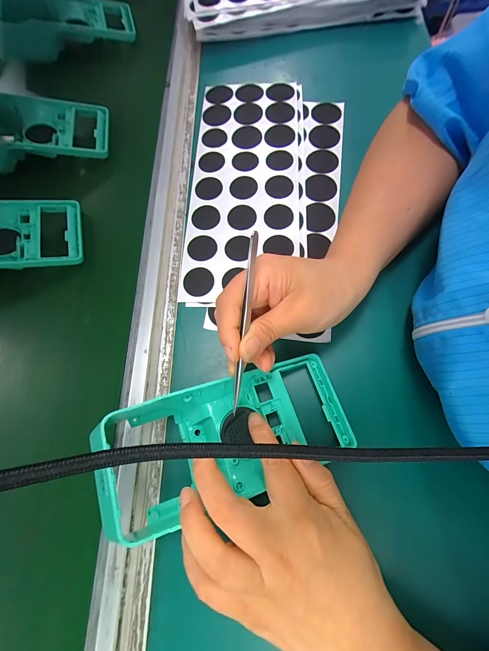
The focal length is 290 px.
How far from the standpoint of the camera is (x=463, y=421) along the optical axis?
18.1 cm

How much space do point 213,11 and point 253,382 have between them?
1.541ft

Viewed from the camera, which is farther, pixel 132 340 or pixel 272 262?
pixel 132 340

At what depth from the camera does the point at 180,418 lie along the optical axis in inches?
9.44

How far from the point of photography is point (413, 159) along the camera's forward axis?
23.6cm

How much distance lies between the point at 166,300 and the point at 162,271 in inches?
1.28

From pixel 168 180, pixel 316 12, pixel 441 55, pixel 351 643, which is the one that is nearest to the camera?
pixel 351 643

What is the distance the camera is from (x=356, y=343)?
0.276 metres

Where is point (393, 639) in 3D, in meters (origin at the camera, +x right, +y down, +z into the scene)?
(0.077, 0.164, 0.153)

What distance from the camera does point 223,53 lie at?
39.9 cm

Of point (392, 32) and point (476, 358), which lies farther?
point (392, 32)

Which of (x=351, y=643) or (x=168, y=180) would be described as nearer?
(x=351, y=643)

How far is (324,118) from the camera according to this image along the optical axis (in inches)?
13.50

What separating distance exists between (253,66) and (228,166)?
0.587ft

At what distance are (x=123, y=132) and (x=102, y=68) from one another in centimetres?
11.6

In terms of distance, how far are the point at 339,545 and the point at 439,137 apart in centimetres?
30.0

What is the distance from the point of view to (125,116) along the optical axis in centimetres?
55.5

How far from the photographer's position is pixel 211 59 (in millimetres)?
394

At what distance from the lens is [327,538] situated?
165mm

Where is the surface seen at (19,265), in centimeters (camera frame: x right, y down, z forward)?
(-22.4, -6.0, 29.3)

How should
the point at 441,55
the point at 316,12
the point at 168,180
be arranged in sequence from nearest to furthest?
the point at 441,55 < the point at 168,180 < the point at 316,12

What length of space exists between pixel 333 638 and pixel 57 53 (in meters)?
0.705

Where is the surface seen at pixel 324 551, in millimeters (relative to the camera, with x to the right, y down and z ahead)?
(44, 124, 161)
